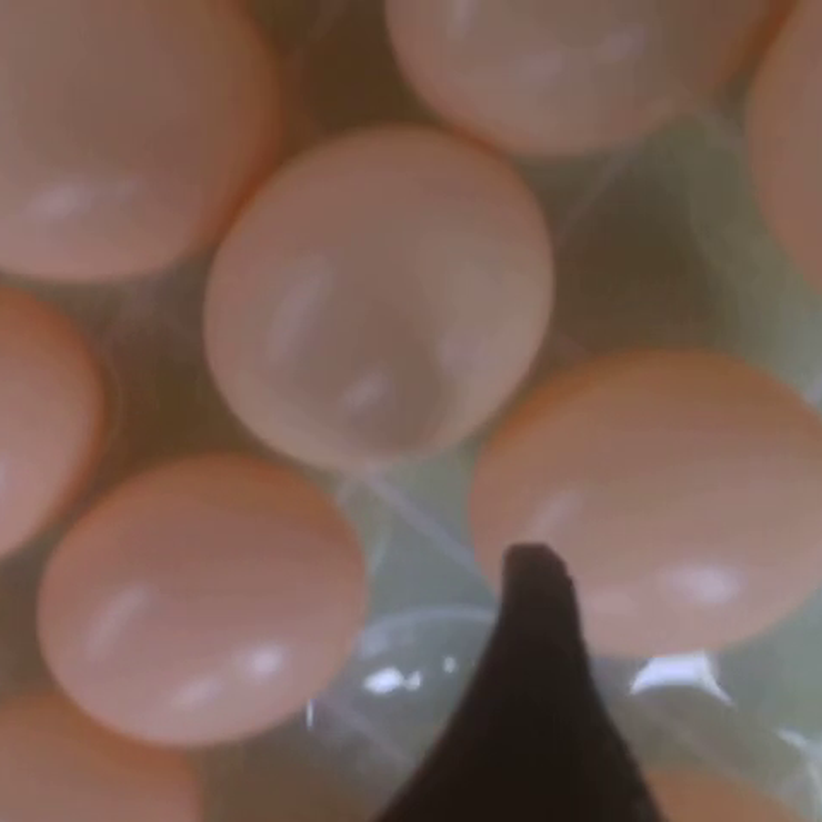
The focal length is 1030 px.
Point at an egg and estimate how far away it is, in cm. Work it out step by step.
Pixel: (658, 499)
Endpoints: (660, 351), (660, 655)
Span in the image = 655 - 351 = 304 px
Physical span ≈ 4.4 cm
Distance from the camera = focal length · physical span / span in the image = 1030 · 4.4 / 304 = 14.9 cm
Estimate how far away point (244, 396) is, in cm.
15.3
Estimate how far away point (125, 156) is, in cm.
14.4
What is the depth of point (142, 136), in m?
0.144
